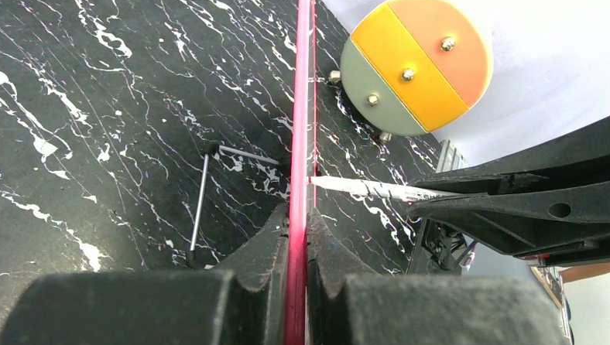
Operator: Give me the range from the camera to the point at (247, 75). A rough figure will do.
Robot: 51 cm
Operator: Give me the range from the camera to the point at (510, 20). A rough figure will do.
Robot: 68 cm
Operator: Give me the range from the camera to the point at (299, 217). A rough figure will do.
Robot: 12 cm
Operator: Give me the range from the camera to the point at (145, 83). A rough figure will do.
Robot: 39 cm
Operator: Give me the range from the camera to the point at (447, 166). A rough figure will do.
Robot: 82 cm
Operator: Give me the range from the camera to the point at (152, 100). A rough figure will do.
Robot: 39 cm
